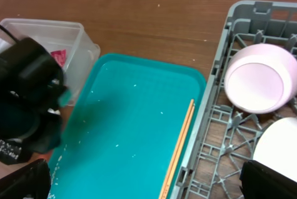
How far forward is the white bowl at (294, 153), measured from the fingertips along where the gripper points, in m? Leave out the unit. 0.13
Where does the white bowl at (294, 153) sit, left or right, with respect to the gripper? right
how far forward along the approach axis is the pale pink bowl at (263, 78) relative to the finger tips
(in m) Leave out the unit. 0.22
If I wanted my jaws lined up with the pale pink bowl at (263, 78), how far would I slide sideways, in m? 0.18 to the right
